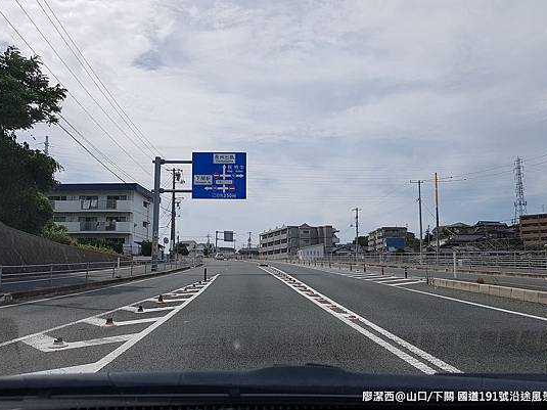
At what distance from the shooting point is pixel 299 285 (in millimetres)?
24220

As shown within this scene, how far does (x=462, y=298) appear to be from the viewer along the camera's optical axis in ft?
58.1

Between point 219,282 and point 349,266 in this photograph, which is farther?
point 349,266

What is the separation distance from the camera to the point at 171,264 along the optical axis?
54.6m

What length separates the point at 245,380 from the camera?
384 centimetres

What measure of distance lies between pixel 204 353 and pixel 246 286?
15188 mm

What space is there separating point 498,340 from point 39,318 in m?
9.80

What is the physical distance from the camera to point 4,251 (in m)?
24.3

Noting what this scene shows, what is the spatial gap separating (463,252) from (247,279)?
2456 cm

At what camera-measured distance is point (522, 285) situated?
23.2 m

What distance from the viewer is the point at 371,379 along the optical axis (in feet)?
13.1

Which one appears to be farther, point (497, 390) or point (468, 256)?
point (468, 256)

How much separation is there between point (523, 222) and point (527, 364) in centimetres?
7551

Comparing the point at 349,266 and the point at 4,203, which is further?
the point at 349,266

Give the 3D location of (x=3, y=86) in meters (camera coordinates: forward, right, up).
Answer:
(27.13, -13.48, 5.92)

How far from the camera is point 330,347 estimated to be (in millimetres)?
8727

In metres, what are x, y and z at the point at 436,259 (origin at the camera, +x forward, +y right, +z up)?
(46.74, 13.72, -4.58)

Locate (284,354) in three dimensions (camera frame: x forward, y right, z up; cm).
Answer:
(809, 16, -220)

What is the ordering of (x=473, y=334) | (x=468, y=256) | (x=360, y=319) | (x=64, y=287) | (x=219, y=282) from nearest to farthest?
1. (x=473, y=334)
2. (x=360, y=319)
3. (x=64, y=287)
4. (x=219, y=282)
5. (x=468, y=256)

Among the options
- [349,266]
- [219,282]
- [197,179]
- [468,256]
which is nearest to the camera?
[219,282]

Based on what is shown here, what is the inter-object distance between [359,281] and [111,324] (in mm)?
18199

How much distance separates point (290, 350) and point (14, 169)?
1062 inches

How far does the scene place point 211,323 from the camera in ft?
37.5
